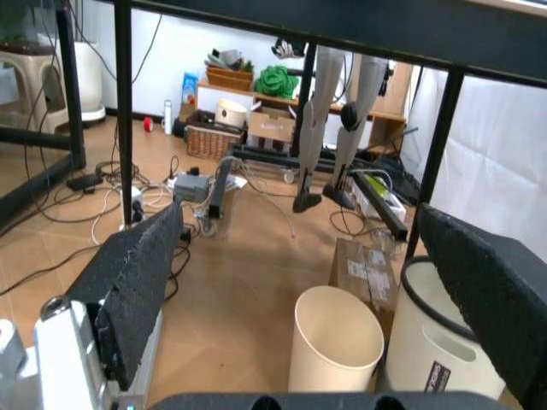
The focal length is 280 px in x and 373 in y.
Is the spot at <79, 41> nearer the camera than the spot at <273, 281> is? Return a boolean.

false

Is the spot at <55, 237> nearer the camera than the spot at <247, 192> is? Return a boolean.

true

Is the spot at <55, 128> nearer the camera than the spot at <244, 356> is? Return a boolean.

false

